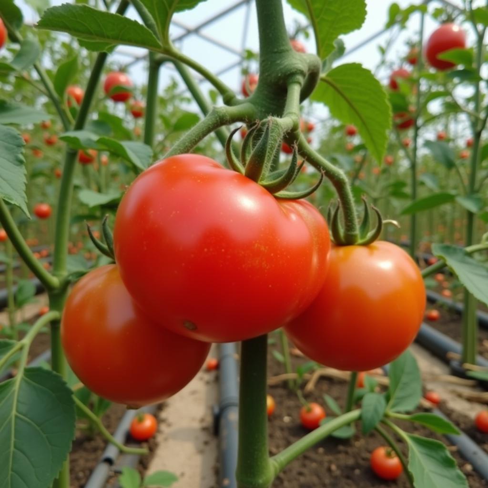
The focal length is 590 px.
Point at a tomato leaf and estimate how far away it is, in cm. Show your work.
Pixel: (98, 26)
Opposite edges: (43, 15), (158, 41)
Apparent size = sqrt((158 - 43)**2 + (41 - 15)**2) = 118 px
True size ~ 5.3 cm
Distance from the camera = focal length * true size / apparent size = 590 * 5.3 / 118 = 26.5 cm
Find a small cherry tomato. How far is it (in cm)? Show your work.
Pixel: (385, 463)
Opposite edges: (374, 449), (397, 478)
Apparent size = sqrt((397 - 374)**2 + (478 - 449)**2) = 37 px
True size ~ 3.6 cm
Distance from the camera = focal length * true size / apparent size = 590 * 3.6 / 37 = 57.4 cm
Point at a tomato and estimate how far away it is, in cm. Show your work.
Pixel: (218, 250)
Opposite edges: (116, 216), (320, 286)
Apparent size = sqrt((320 - 116)**2 + (286 - 216)**2) = 216 px
True size ~ 8.2 cm
Distance from the camera = focal length * true size / apparent size = 590 * 8.2 / 216 = 22.4 cm
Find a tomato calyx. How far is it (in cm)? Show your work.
Pixel: (265, 160)
Opposite edges: (231, 132), (307, 196)
Apparent size = sqrt((307 - 231)**2 + (196 - 132)**2) = 99 px
True size ~ 4.0 cm
Distance from the camera = focal length * true size / apparent size = 590 * 4.0 / 99 = 23.8 cm
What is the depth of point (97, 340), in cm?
26.4
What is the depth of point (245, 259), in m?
0.222
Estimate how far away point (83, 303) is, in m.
0.270
